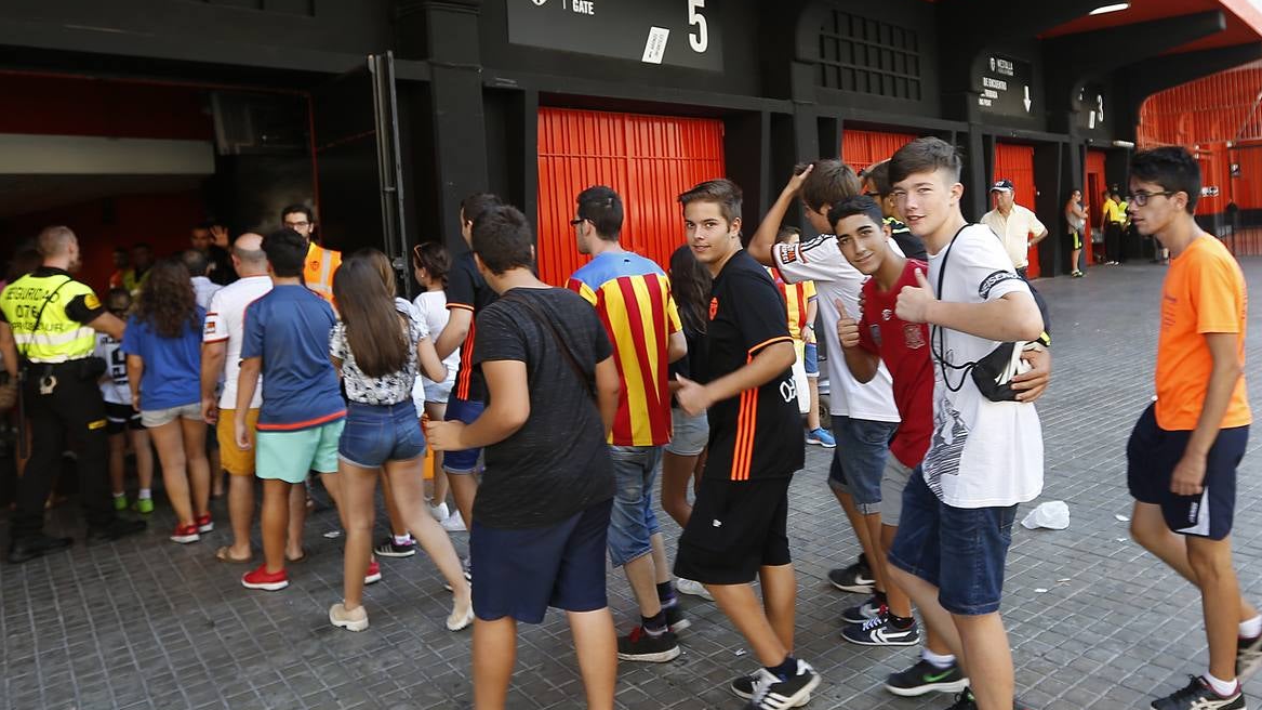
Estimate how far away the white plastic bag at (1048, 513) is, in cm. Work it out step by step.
Opposite edges: (1022, 520), (1070, 520)
True size ≈ 25.7 cm
Size in the image = 1070 - 1022 = 48 px
Focal length ≈ 920 px
Depth = focal length * true size / size in the image = 920 * 25.7 / 48 = 492.6 cm
